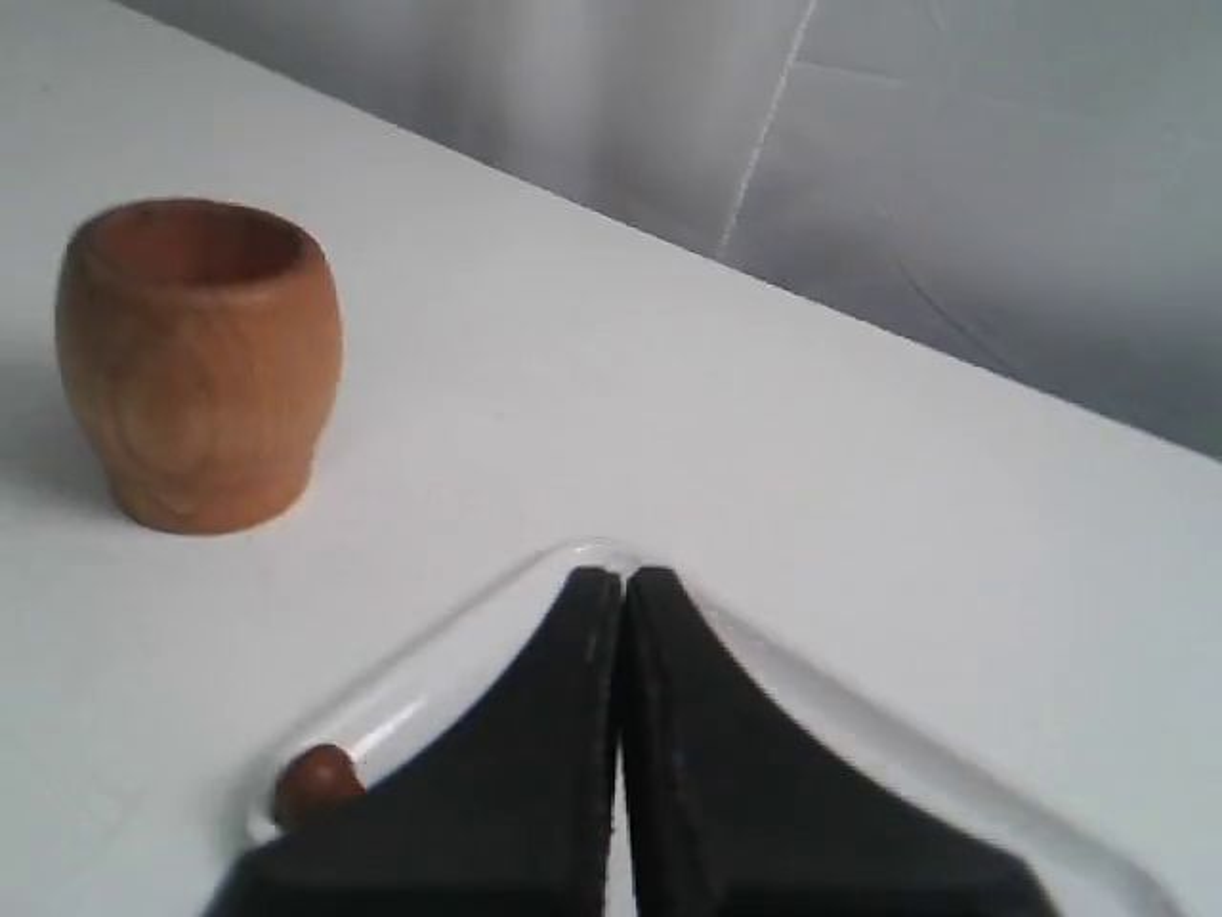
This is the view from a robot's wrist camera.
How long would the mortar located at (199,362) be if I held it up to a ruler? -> around 13.8 cm
